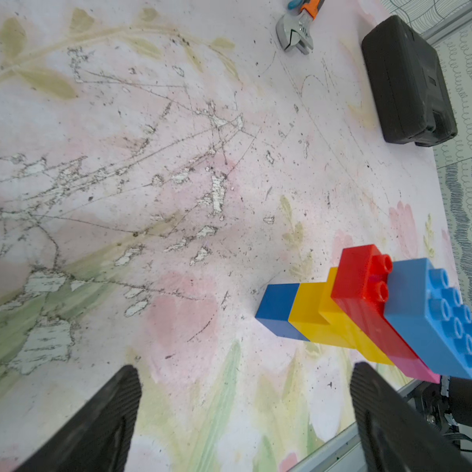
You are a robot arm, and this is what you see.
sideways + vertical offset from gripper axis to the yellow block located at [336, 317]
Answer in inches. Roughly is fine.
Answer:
right: 2 in, then down: 1 in
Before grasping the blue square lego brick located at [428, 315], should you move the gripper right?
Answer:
yes
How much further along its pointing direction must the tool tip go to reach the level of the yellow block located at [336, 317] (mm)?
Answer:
57 mm
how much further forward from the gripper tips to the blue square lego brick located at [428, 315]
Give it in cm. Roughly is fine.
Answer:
3 cm
